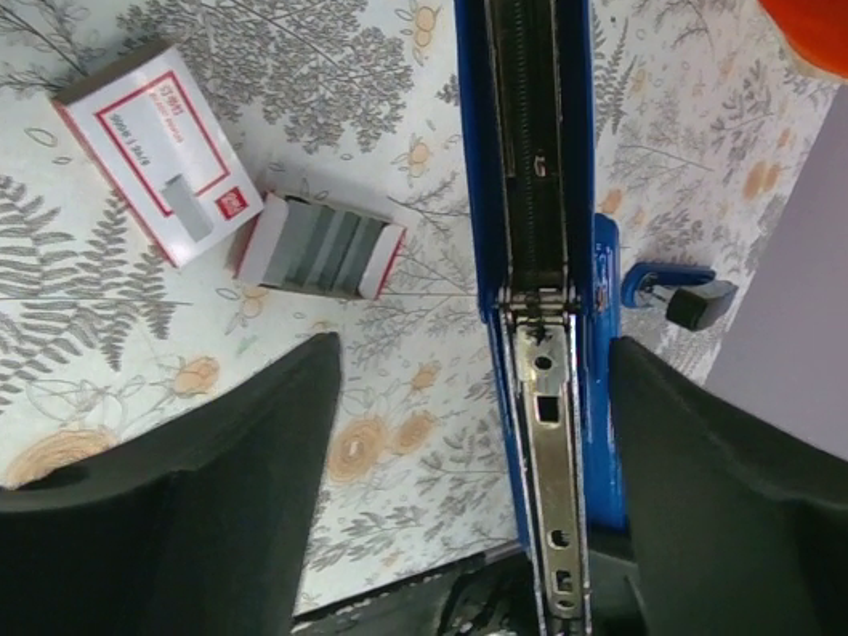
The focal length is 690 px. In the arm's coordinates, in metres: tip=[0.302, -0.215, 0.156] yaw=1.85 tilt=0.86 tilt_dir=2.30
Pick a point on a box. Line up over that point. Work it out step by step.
Box: pixel (138, 116)
Spot straight below the gripper: (474, 345)
Gap right in the image ≈ -0.011 m
Gap up in the image ≈ 0.022 m
Image right, in the arm's axes = (cos(yaw), sin(yaw)) = (cos(1.85), sin(1.85)) = (-0.276, 0.961)
Image up, in the arm's axes = (-sin(yaw), cos(yaw)) = (-0.961, -0.276)
Move = gap right × image right + gap up × image up = -0.011 × (-0.276, 0.961) + 0.022 × (-0.961, -0.276) = (-0.018, -0.017) m
Goal = tip + move = (0.302, -0.215) + (-0.018, -0.017) = (0.284, -0.232) m
Length of the move = √((-0.018)² + (-0.017)²) = 0.025 m
Lined up before moving (within 0.02 m)? 0.025 ≥ 0.02, so no
